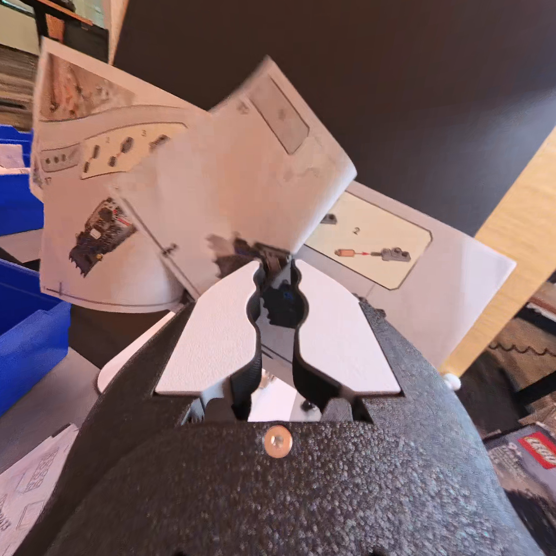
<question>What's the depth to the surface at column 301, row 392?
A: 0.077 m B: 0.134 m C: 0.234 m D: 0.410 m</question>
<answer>A</answer>
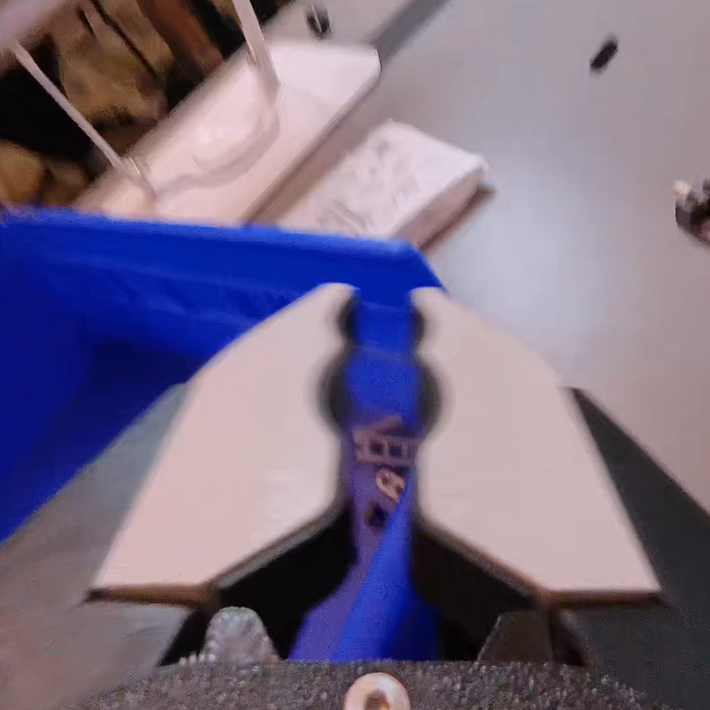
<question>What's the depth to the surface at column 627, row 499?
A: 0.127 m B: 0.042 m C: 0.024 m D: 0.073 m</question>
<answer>D</answer>
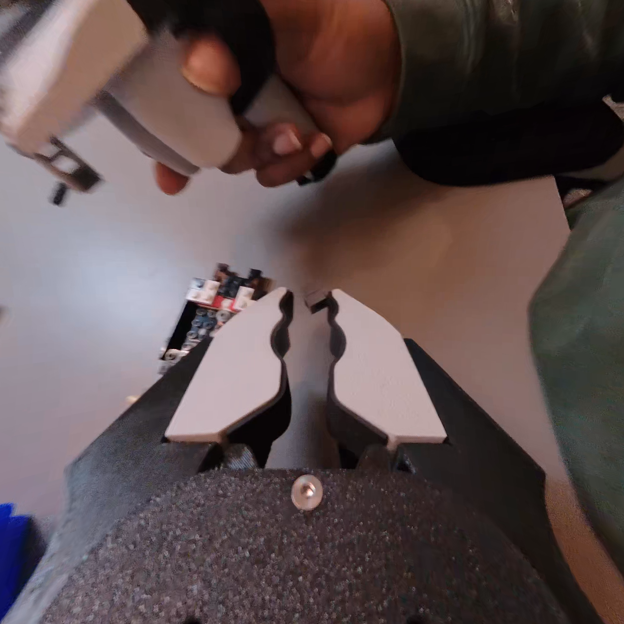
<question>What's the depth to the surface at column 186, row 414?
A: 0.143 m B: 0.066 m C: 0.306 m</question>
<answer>B</answer>
